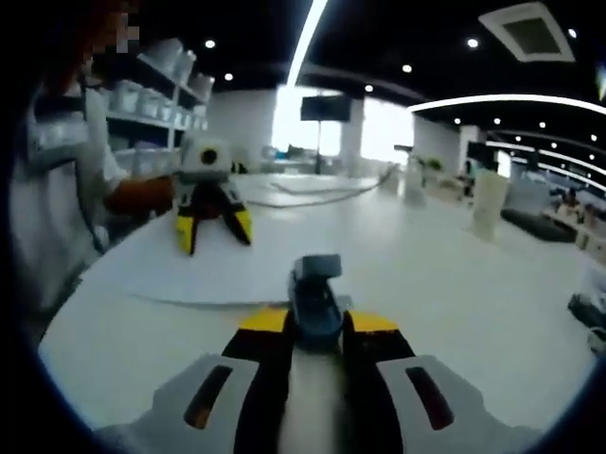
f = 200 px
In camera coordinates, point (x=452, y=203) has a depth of 2.0 ft.
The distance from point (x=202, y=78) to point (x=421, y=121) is 17.7 ft.
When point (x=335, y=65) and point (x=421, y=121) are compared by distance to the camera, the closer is point (x=335, y=65).
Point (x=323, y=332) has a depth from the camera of 0.3 ft.
